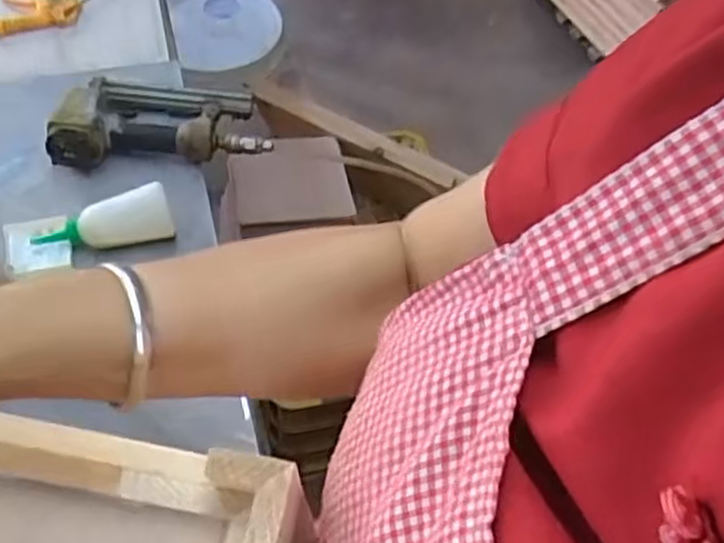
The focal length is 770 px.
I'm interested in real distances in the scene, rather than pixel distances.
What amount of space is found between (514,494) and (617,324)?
54mm

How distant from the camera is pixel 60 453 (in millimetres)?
252

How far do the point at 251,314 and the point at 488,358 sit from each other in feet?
0.47

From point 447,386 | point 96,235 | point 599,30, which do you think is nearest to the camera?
point 447,386

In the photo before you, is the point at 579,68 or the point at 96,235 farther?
the point at 579,68

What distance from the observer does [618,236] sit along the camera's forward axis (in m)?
0.22

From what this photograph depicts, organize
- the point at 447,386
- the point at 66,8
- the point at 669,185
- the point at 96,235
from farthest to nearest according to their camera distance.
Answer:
1. the point at 66,8
2. the point at 96,235
3. the point at 447,386
4. the point at 669,185

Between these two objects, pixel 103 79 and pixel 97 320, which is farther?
pixel 103 79

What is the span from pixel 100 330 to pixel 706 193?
226mm

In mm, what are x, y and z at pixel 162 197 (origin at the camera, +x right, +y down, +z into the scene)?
(-227, -84, 870)

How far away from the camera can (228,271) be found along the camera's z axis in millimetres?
343

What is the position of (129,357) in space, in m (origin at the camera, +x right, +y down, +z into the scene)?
(-0.096, 0.036, 0.316)

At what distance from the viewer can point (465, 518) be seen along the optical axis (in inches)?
8.01

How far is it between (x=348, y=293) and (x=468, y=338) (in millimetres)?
121

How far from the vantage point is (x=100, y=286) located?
0.31 m

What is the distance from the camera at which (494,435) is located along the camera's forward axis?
21.1cm

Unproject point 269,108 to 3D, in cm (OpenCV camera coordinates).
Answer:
(-16.5, -28.9, 135.8)

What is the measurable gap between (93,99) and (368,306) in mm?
747

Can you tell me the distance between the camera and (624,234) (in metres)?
0.21

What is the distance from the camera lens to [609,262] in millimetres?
216

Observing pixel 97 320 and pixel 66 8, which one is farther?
pixel 66 8

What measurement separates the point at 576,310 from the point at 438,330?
0.05 meters

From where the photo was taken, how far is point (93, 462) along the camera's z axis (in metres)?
0.25
